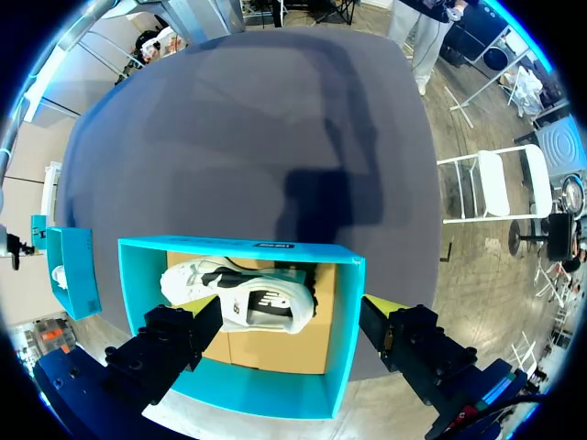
How far into the scene is the spot at (378, 175), counting from the camera (millimeters)? A rough figure will do.
Answer: 341 mm.
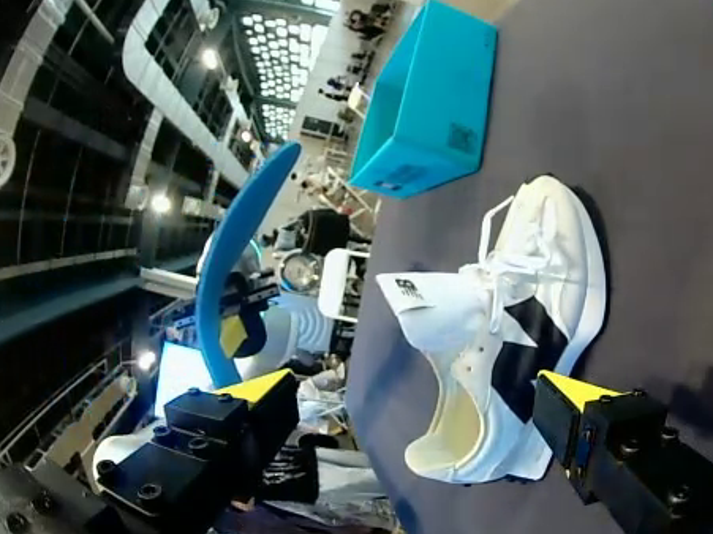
How far into the scene is the spot at (685, 370), counting from the camera (millimeters)? A rough figure will do.
Answer: 128 mm.
